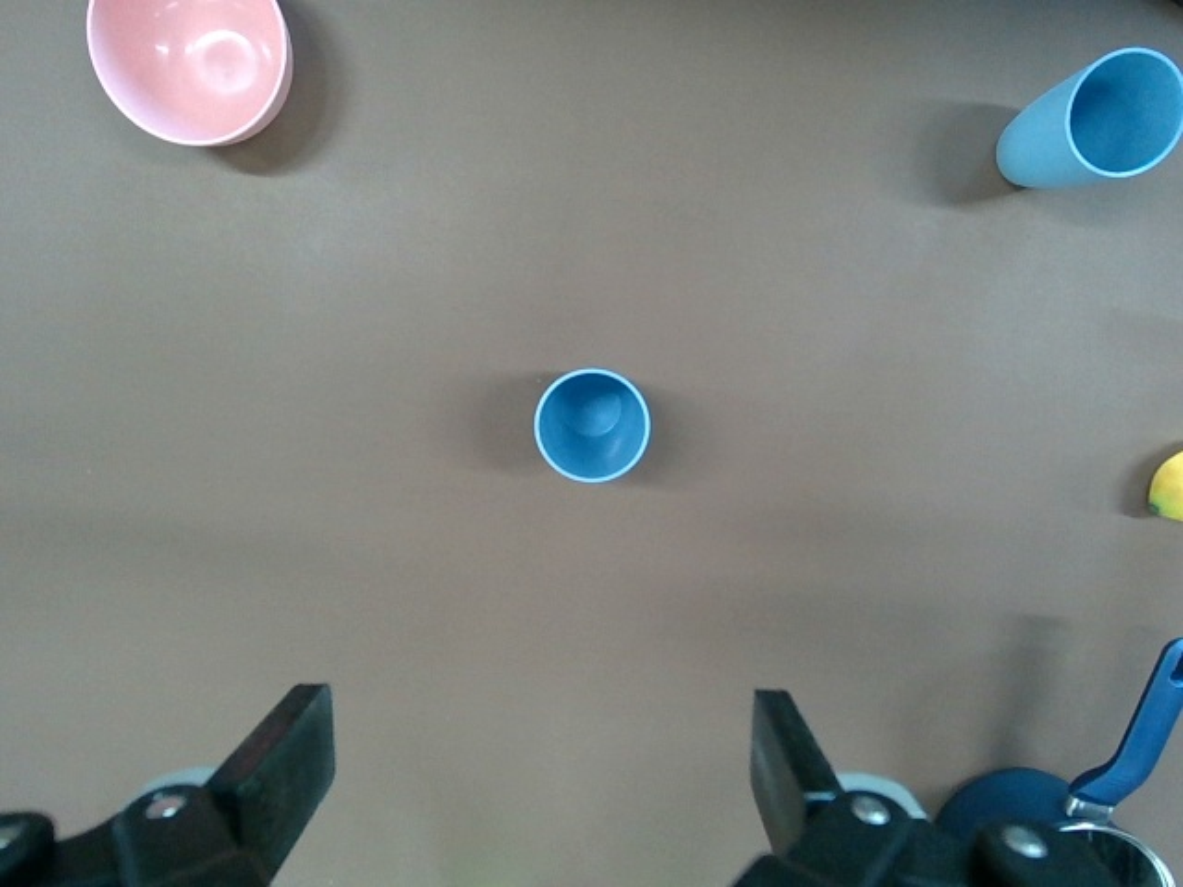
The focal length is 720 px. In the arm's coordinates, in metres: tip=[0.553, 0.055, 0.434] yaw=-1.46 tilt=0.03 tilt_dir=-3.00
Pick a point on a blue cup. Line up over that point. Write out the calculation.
Blue cup: at (594, 414)
Going straight down, the gripper lands at: (576, 448)
Offset right in the picture ≈ 0.014 m
Offset up in the picture ≈ 0.022 m
Picture right, in the arm's axes = (cos(yaw), sin(yaw)) = (cos(-1.46), sin(-1.46)) = (0.111, -0.994)
Picture up, in the arm's axes = (-sin(yaw), cos(yaw)) = (0.994, 0.111)
Move = offset right × picture right + offset up × picture up = 0.014 × (0.111, -0.994) + 0.022 × (0.994, 0.111) = (0.023, -0.011) m
New position = tip + move = (0.553, 0.055) + (0.023, -0.011) = (0.576, 0.044) m
Length of the move = √(0.023² + (-0.011)²) = 0.025 m
Lined up already (within 0.02 m)? 0.025 ≥ 0.02, so no
